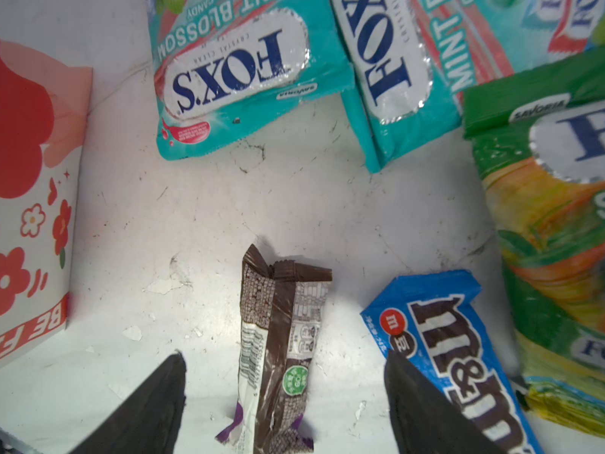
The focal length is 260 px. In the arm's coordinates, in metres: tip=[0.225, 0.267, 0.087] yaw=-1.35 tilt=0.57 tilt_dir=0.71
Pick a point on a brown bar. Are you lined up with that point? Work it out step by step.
Brown bar: pixel (277, 345)
Where the gripper would land: (304, 318)
Gap right in the image ≈ -0.014 m
Gap up in the image ≈ -0.012 m
Image right, in the arm's axes = (cos(yaw), sin(yaw)) = (cos(-1.35), sin(-1.35)) = (0.219, -0.976)
Image up, in the arm's axes = (-sin(yaw), cos(yaw)) = (0.976, 0.219)
Move = gap right * image right + gap up * image up = -0.014 * (0.219, -0.976) + (-0.012) * (0.976, 0.219) = (-0.015, 0.011) m
New position = tip + move = (0.225, 0.267) + (-0.015, 0.011) = (0.210, 0.278) m
Length of the move = sqrt((-0.015)^2 + 0.011^2) = 0.019 m
Lined up (within 0.02 m)? 0.019 < 0.02, so yes
